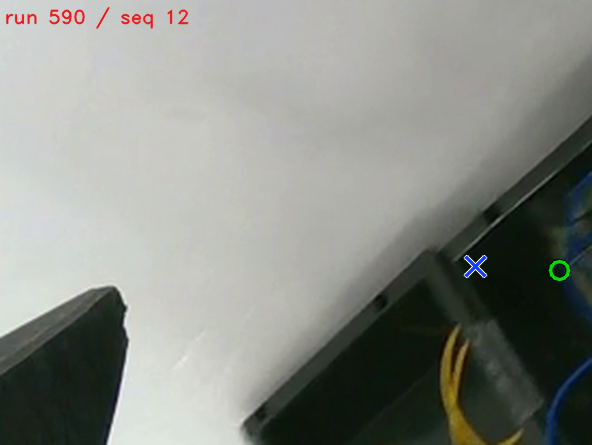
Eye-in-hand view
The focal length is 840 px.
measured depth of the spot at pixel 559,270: 400 mm
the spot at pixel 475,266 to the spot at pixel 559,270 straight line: 57 mm
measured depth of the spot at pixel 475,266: 370 mm
